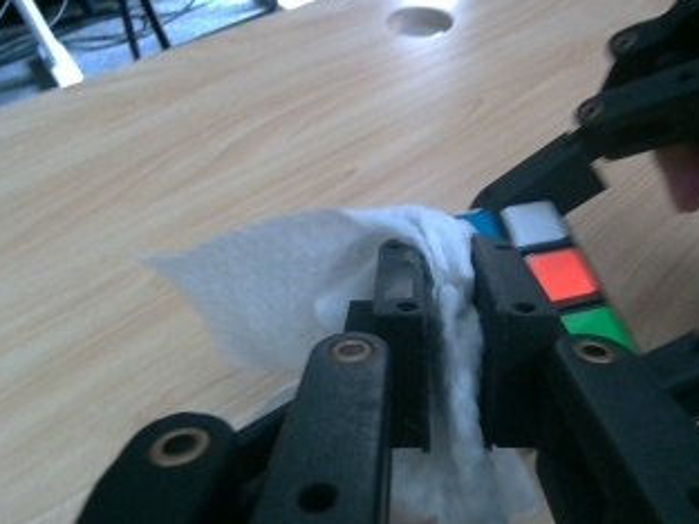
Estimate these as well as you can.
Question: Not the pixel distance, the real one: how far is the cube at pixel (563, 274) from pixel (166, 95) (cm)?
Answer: ~28.2 cm

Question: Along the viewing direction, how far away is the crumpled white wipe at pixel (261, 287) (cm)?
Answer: ~12.8 cm

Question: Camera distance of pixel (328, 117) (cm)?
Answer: ~28.9 cm

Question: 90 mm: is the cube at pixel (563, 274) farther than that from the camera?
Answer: yes

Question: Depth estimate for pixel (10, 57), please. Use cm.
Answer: ~160.5 cm

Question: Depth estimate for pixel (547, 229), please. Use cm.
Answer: ~13.0 cm

